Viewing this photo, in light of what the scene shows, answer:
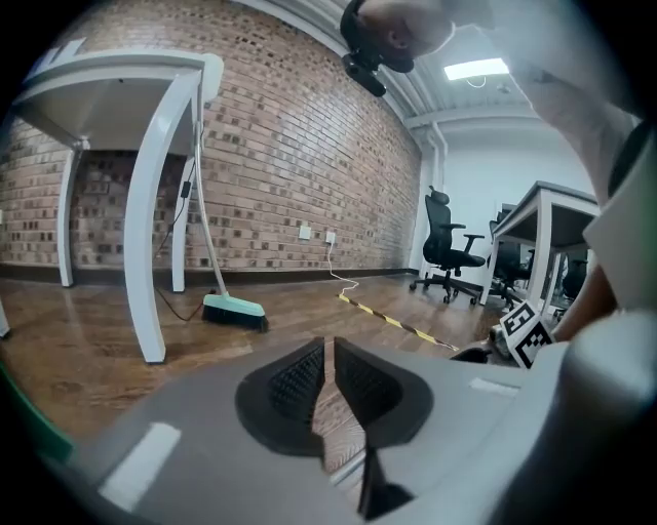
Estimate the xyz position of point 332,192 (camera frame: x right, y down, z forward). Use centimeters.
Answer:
(4.1, -56.8, 120.7)

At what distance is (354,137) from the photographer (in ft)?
4.06

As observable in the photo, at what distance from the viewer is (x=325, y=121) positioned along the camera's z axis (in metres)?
1.01

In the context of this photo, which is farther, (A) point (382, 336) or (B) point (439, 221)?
(B) point (439, 221)

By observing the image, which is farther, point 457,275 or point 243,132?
point 457,275

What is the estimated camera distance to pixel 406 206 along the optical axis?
215.3 centimetres

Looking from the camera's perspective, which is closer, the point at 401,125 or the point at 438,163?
the point at 401,125

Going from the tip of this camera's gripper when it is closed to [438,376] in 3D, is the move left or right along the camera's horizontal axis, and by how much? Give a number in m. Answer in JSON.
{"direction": "right", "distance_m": 0.043}

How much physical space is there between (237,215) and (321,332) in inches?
30.37

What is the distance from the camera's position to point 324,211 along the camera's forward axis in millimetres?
1203

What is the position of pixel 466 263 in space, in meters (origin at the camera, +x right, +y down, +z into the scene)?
(1.168, 0.015, 1.039)

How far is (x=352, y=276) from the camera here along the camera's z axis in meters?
1.59

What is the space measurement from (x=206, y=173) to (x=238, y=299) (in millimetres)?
709

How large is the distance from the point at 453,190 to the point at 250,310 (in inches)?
117.83

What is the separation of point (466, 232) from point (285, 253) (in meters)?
2.56

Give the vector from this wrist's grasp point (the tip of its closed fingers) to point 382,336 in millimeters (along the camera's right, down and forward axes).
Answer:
(221, 261, 473)

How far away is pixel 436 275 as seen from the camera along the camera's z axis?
7.240 ft

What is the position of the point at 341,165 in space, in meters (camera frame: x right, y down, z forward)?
(0.123, -0.829, 1.210)

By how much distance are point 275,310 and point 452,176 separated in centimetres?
303.7

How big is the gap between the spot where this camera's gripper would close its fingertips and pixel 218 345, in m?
0.48

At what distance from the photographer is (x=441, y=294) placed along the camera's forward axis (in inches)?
54.79

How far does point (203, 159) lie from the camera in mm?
605

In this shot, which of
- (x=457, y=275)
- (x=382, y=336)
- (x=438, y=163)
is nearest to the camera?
(x=382, y=336)

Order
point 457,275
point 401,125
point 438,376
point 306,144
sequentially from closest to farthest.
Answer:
1. point 438,376
2. point 306,144
3. point 457,275
4. point 401,125

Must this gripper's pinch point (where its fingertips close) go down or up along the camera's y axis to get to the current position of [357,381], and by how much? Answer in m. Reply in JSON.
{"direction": "down", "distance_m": 0.017}

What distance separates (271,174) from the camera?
0.87 m

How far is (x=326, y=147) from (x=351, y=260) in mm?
1053
